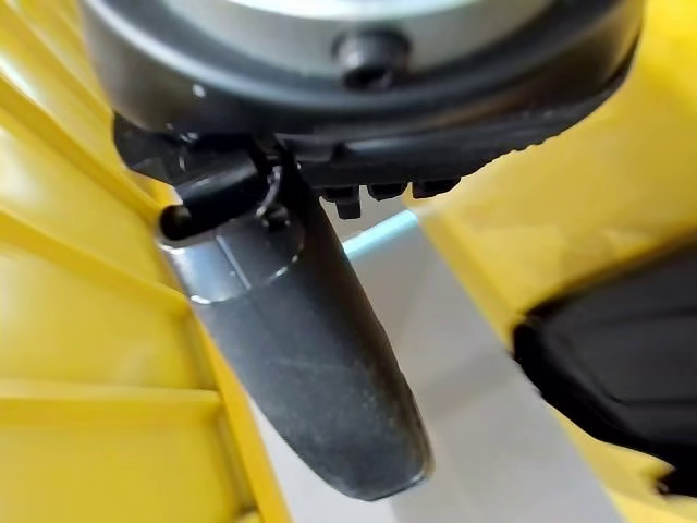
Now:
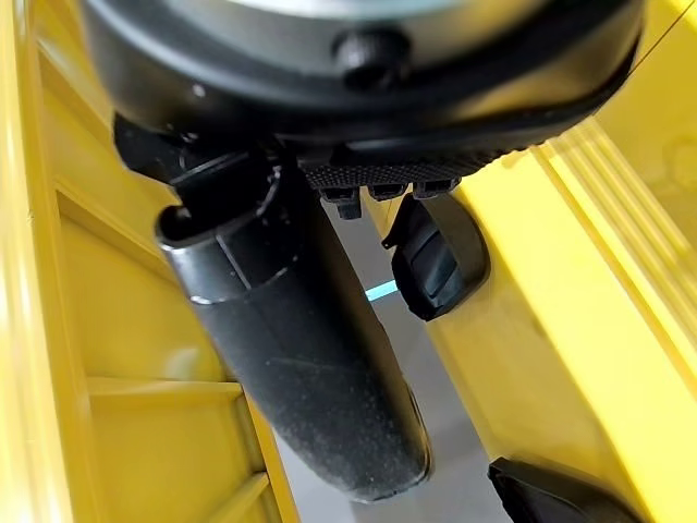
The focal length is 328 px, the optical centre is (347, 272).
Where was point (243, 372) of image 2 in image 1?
on the gripper
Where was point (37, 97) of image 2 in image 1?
out of view
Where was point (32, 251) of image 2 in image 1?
out of view
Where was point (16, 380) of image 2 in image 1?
out of view
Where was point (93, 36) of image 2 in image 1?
on the gripper
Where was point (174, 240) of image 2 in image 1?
on the gripper
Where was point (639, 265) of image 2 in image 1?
out of view
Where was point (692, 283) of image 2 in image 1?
out of view
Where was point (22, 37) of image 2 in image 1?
out of view
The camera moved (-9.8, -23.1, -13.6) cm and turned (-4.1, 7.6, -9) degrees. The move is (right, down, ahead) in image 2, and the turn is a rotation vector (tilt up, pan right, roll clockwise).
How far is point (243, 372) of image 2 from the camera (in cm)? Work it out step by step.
Match in image 1: it moves with the camera, so can't triangulate
Estimated depth ≈ 7.4 cm
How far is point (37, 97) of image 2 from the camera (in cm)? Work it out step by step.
Match in image 1: out of view, so can't triangulate
Estimated depth ≈ 28.4 cm
